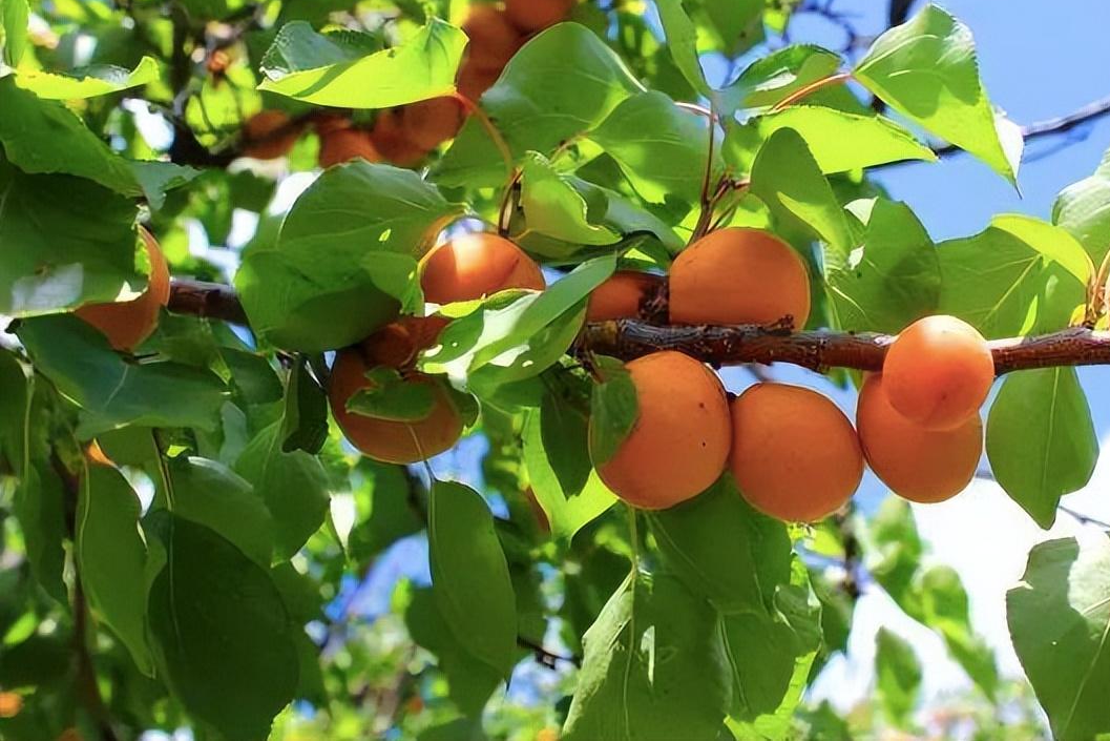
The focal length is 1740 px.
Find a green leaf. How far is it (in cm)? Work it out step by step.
Position in the image: (341, 258)
Edge pixels: (257, 334), (428, 184)
Apparent span = √((428 - 257)² + (334 - 184)²) = 227 px
Real span ≈ 6.8 cm
Depth = focal length · real span / apparent span = 1740 · 6.8 / 227 = 52.1 cm
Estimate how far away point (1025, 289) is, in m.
0.55
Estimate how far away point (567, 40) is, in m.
0.55
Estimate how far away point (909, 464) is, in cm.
50.9
